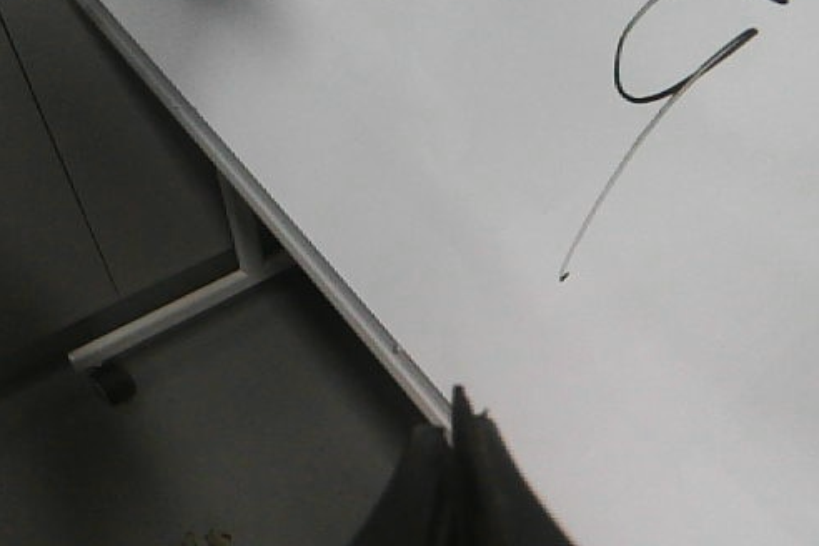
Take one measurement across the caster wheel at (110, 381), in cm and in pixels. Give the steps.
True size ≈ 6.4 cm
Edges: (98, 368), (127, 398)
Apparent size = √((127 - 98)² + (398 - 368)²) = 42 px
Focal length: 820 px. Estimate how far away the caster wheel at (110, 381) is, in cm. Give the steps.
Depth = focal length · true size / apparent size = 820 · 6.4 / 42 = 125.0 cm
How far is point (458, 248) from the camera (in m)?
0.453
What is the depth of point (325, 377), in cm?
132.9
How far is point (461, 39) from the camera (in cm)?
44.5
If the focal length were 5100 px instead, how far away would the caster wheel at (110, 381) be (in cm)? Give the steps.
Depth = focal length · true size / apparent size = 5100 · 6.4 / 42 = 777.1 cm
